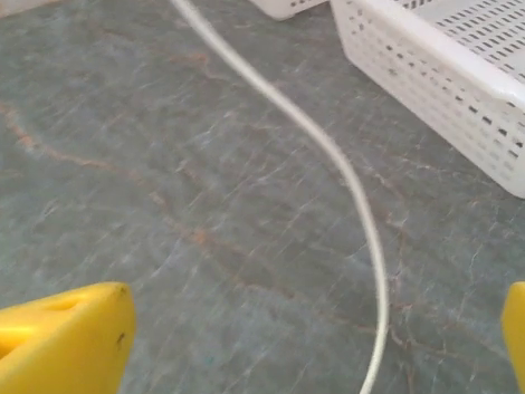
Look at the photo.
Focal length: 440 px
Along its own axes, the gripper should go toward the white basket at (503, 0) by 190 mm to the right and 6 mm up.
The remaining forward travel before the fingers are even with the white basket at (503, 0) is 394 mm.
